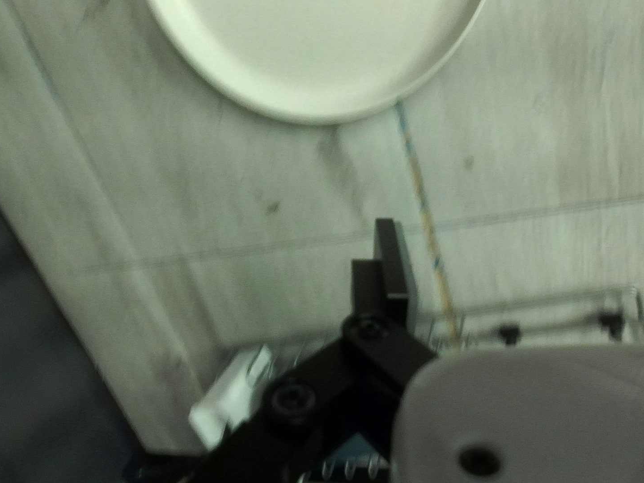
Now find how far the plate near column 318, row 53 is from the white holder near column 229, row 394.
33.5 centimeters
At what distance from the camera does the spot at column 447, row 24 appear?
31.0 centimeters
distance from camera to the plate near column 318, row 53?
35.2 centimeters
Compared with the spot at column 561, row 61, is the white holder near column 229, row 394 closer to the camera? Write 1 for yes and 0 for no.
0
